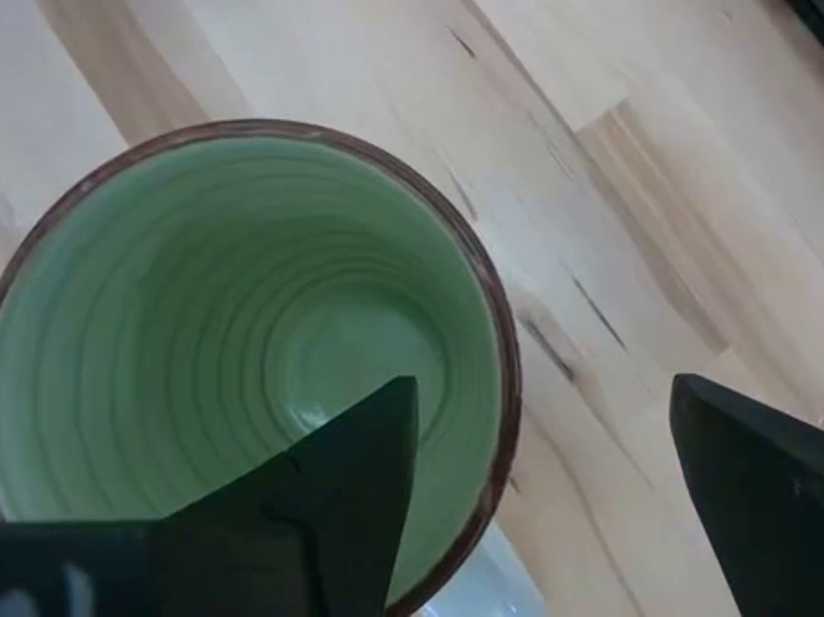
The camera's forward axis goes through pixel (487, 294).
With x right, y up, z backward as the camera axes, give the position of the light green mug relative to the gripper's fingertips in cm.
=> -7.0, 2.4, -3.8
